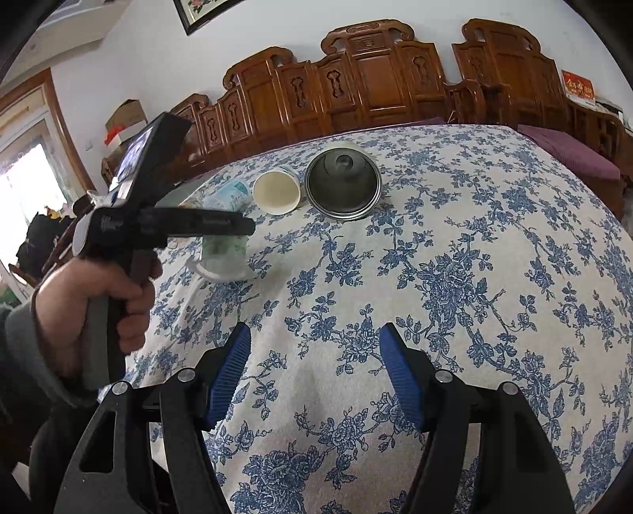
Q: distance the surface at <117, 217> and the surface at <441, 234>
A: 27.8 centimeters
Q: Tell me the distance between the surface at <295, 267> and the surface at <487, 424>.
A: 22.5 centimeters
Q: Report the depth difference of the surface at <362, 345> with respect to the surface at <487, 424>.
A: 11.3 centimeters
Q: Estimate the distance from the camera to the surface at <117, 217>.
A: 11.1 centimeters
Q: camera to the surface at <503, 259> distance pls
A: 17.6 centimeters
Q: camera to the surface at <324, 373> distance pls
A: 16.1 centimeters
